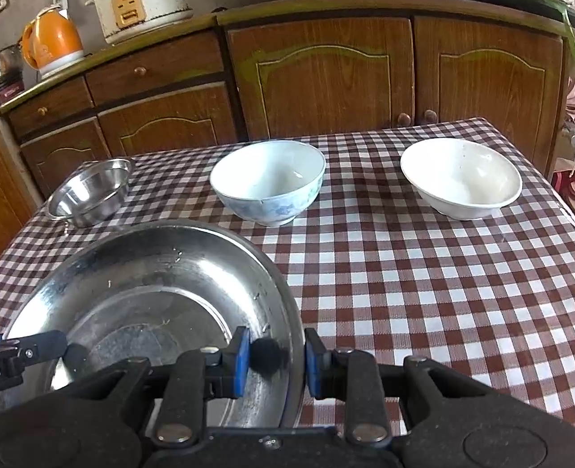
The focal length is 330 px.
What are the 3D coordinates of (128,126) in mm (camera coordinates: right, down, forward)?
(-397, -280, 746)

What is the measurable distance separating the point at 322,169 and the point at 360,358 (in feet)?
0.91

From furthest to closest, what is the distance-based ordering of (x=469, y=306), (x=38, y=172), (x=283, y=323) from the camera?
(x=38, y=172) > (x=469, y=306) > (x=283, y=323)

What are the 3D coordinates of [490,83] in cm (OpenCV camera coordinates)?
(43.1, -32.4, 55.6)

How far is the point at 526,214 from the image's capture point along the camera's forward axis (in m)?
0.33

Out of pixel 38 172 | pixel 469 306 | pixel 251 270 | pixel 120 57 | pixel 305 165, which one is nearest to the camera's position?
pixel 251 270

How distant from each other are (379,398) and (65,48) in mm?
1138

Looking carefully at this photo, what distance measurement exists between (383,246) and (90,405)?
318mm

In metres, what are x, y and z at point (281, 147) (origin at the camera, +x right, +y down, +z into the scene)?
(-0.006, -0.109, 0.410)

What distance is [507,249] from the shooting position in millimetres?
302

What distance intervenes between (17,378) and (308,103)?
26.40 inches

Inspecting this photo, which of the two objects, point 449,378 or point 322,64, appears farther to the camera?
point 322,64

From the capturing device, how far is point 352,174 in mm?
445

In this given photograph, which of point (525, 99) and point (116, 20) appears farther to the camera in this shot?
point (116, 20)

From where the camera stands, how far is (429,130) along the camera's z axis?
0.56 metres

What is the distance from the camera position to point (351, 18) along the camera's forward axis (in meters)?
0.54

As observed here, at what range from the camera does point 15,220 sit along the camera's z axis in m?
0.88

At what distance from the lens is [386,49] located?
0.56m

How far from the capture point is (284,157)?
0.41 metres

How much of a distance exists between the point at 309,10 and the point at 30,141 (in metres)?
0.89

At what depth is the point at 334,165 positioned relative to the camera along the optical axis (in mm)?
470

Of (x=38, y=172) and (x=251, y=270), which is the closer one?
(x=251, y=270)

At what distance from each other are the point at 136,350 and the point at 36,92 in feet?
3.06
